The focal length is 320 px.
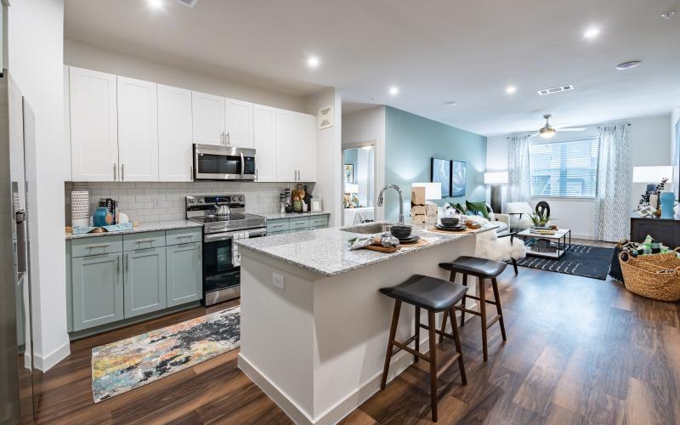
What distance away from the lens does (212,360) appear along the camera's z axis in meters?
2.42

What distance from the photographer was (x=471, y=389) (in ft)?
6.78

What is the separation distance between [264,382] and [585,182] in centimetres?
847

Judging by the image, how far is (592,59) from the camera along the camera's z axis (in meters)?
3.57

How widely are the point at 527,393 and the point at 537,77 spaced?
383cm

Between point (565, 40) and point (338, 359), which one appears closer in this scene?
point (338, 359)

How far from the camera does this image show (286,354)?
186 centimetres

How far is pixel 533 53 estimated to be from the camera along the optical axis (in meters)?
3.41

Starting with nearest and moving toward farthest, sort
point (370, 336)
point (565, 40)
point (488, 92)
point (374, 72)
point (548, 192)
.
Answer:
point (370, 336)
point (565, 40)
point (374, 72)
point (488, 92)
point (548, 192)

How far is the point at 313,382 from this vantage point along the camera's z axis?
168 centimetres

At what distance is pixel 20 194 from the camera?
159cm

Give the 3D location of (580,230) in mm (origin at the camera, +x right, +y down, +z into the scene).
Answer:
(5672, 430, 7562)

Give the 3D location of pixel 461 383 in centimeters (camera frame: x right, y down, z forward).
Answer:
(80, 113, 212)

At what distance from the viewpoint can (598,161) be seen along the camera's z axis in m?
7.16

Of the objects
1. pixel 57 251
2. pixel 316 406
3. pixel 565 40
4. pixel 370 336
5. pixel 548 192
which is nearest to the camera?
pixel 316 406

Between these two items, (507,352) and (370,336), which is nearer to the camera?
(370,336)

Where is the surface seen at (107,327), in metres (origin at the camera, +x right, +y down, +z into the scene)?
(-2.10, 1.04, 2.90)

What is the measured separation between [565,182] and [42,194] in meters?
9.40

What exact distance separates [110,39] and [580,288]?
593 centimetres

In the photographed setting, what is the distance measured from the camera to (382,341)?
2100 millimetres

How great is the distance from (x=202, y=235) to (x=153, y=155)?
0.98 meters

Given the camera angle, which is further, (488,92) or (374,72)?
(488,92)

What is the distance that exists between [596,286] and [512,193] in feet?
15.6
